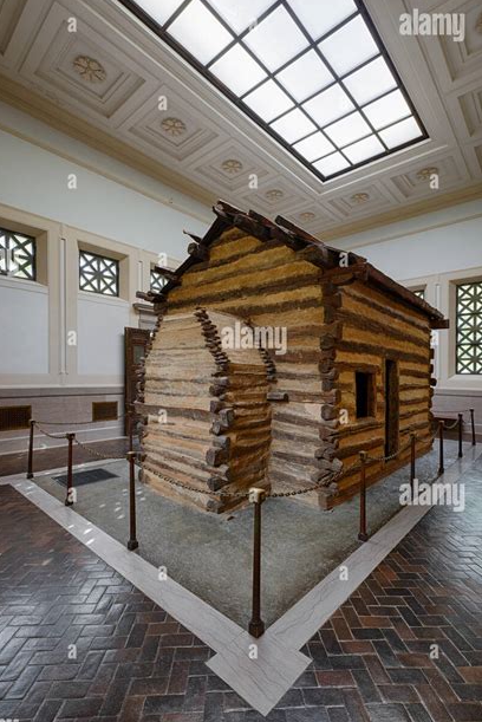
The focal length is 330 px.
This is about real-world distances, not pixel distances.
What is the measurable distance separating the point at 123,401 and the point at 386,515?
8.89 metres

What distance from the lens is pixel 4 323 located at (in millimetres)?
8884

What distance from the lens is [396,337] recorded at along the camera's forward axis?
7.62 meters

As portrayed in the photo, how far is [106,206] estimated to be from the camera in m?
10.9

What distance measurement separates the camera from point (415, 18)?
6.82 metres

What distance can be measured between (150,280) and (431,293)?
11147mm

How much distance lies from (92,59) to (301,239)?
745 cm

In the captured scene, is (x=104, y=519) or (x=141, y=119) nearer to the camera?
(x=104, y=519)

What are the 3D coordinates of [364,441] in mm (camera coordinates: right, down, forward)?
(2409, 1561, 6200)

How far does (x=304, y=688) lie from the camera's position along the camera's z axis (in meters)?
2.18

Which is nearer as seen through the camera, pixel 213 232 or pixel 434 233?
pixel 213 232

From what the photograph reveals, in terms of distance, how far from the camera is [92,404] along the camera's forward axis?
10439 mm

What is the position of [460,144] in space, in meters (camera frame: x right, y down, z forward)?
(6.95, -6.84, 10.15)

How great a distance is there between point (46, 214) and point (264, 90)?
6964 millimetres

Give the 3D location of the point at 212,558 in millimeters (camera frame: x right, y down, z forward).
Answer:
(-331, 2316, 3797)

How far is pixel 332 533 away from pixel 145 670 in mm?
2857

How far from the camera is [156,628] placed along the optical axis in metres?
2.75

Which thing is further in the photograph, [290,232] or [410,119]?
[410,119]

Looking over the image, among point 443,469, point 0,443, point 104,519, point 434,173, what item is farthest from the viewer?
point 434,173

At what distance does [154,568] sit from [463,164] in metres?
14.5

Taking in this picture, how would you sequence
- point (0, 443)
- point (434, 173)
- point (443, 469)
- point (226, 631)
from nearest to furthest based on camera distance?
1. point (226, 631)
2. point (443, 469)
3. point (0, 443)
4. point (434, 173)

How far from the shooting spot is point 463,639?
2.55 meters

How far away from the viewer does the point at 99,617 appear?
2.89 metres
